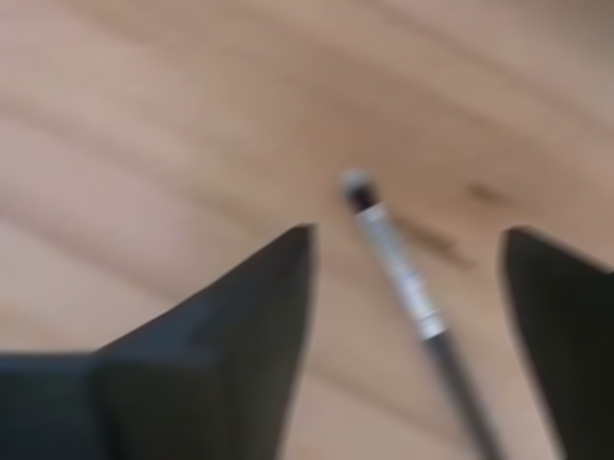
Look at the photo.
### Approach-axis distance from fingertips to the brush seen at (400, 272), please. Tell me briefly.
Estimated 2.9 cm.

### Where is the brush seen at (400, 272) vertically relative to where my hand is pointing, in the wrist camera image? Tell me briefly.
Estimate: 1.9 cm down.

